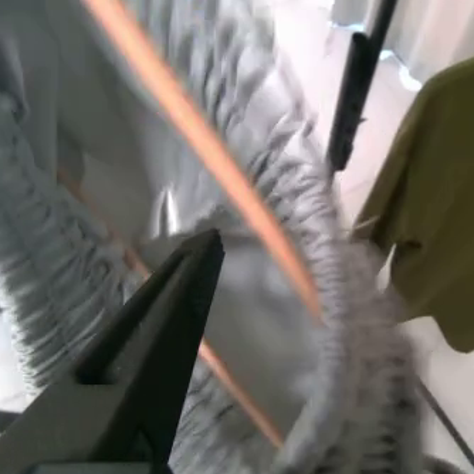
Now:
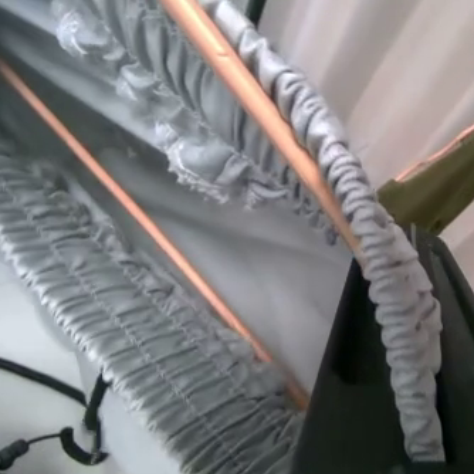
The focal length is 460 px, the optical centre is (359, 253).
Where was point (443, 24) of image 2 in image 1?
out of view
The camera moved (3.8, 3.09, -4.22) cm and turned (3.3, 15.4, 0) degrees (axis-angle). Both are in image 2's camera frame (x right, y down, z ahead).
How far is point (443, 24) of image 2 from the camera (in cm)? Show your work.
Same point in image 1: out of view, so can't triangulate
Estimated depth ~ 113.9 cm
